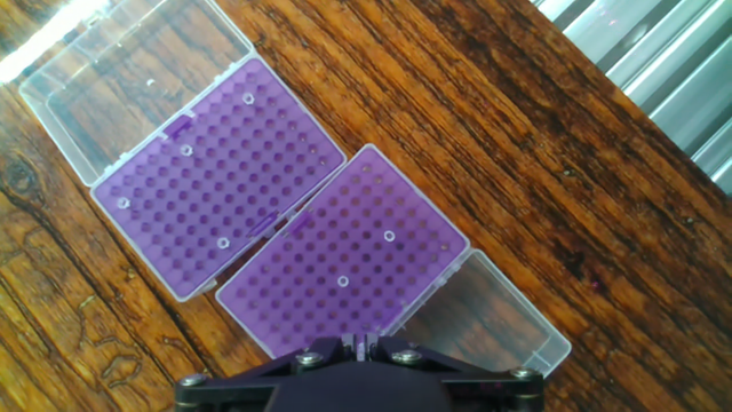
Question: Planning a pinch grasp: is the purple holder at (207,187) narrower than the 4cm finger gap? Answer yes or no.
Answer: No

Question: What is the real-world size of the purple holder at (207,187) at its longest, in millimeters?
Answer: Approx. 119mm

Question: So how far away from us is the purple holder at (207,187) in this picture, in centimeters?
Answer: Approx. 28.6cm

